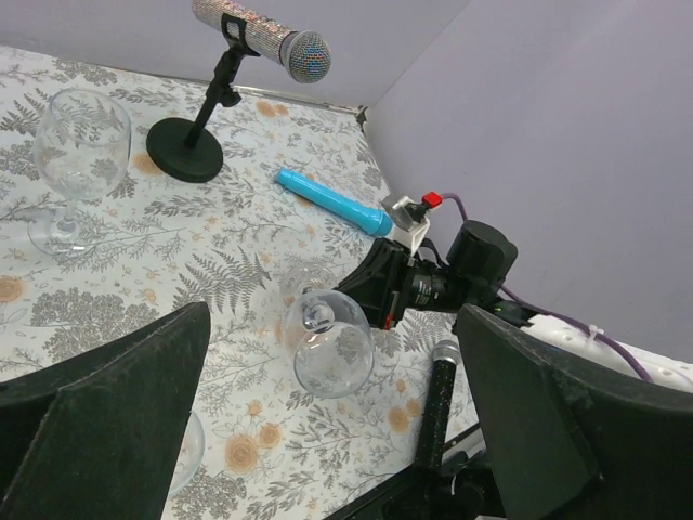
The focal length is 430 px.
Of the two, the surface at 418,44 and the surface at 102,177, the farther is the surface at 418,44.
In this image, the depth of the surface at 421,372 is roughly 73.3 cm.
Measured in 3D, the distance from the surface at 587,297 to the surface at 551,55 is 41.3 cm.
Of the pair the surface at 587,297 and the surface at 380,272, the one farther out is the surface at 587,297.
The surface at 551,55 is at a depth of 71.6 cm.
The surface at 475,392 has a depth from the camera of 13.3 cm.
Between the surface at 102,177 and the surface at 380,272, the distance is 36.9 cm.
